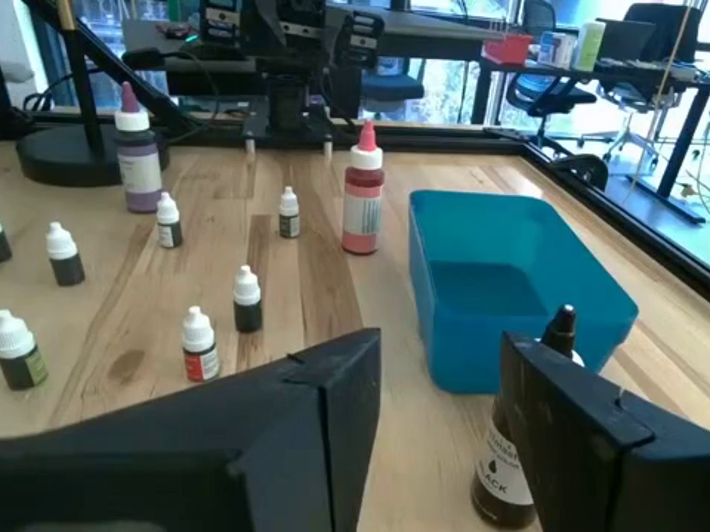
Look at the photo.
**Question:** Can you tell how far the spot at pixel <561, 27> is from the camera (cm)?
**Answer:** Approximately 234.9 cm.

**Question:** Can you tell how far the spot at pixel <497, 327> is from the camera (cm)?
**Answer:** Approximately 26.8 cm.

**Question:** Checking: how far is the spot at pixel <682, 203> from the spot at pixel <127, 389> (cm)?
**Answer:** Approximately 343.0 cm.

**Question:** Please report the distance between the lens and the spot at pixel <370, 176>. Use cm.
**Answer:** Approximately 40.9 cm.

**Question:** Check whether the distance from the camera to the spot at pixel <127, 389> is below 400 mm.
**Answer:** Yes.

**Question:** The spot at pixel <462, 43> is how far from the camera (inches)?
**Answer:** Approximately 41.6 in.

